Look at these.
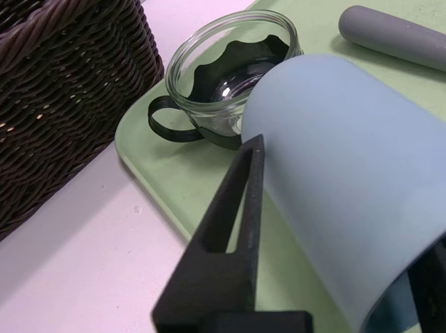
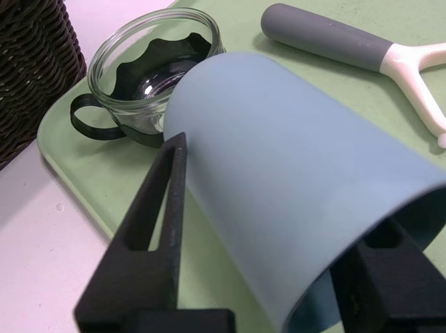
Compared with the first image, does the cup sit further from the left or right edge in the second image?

Right.

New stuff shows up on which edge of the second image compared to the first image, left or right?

Right.

